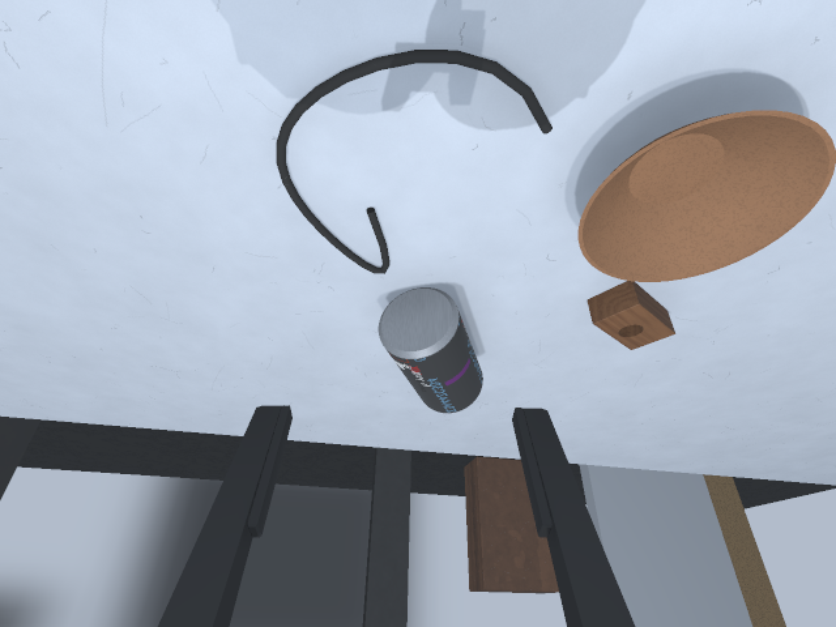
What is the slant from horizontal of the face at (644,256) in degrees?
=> 48
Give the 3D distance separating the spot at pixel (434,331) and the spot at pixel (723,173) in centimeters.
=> 20.7
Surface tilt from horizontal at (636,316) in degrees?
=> 0
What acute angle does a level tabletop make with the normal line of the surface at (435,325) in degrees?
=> 0
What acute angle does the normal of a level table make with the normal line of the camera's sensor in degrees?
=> 56
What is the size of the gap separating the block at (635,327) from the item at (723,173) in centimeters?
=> 4.9
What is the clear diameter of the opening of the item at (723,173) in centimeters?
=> 11.8
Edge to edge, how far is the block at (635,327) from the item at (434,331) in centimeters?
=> 10.1
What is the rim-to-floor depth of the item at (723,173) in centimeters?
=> 3.6
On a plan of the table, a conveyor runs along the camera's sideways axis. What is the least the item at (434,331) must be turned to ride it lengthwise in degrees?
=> 74
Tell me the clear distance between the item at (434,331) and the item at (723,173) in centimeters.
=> 10.4
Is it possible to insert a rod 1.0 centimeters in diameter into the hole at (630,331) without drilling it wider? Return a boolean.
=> true
